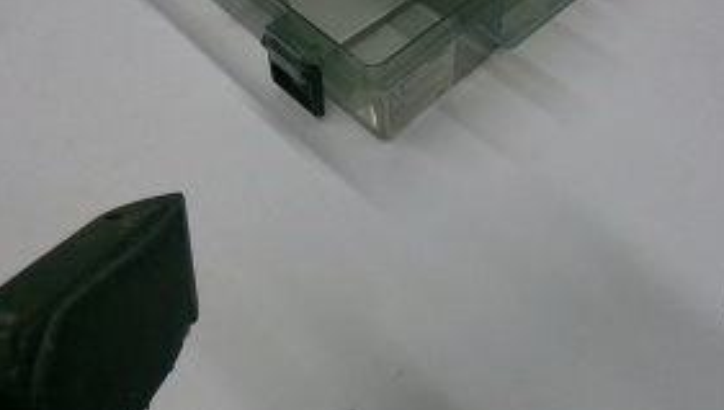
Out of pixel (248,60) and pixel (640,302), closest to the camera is pixel (640,302).
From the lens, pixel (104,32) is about 25 cm away.
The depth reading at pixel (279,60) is 20 cm.
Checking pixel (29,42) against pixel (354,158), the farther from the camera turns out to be pixel (29,42).
